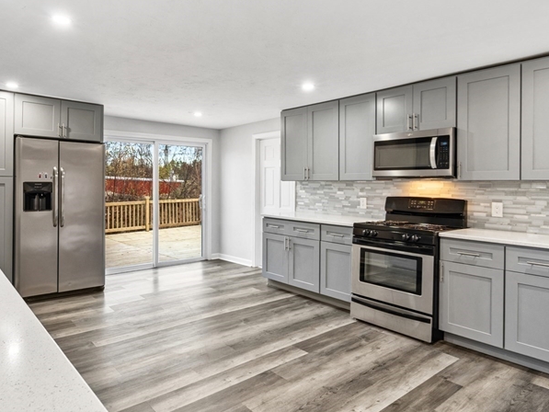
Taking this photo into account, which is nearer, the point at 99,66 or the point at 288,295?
the point at 99,66

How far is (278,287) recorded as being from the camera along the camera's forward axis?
5.03m

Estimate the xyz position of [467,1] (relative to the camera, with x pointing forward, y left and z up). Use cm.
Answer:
(215, -100, 107)

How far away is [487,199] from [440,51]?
1.44 metres

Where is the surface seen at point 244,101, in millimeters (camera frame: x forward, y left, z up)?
(4501, 360, 1188)

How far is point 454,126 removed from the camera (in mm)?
3544

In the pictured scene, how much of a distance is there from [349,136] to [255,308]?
2049 mm

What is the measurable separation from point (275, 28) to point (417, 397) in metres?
2.39

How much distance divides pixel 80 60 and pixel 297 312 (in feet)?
9.89

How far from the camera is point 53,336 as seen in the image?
3262mm

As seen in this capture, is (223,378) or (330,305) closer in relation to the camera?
(223,378)

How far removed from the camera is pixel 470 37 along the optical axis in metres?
2.67

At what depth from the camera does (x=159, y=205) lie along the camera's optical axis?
5876 mm

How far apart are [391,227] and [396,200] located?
1.93 feet

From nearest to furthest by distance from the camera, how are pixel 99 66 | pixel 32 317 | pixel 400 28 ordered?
pixel 32 317, pixel 400 28, pixel 99 66

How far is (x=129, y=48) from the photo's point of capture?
8.87 ft

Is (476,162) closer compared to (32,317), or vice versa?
(32,317)

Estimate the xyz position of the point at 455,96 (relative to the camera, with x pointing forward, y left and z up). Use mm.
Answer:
(3525, -1517, 941)

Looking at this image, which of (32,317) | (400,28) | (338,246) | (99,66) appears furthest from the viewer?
(338,246)

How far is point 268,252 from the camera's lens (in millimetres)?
4983

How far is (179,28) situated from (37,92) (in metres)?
2.45

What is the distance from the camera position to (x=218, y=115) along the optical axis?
531cm

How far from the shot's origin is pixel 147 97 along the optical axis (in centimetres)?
417
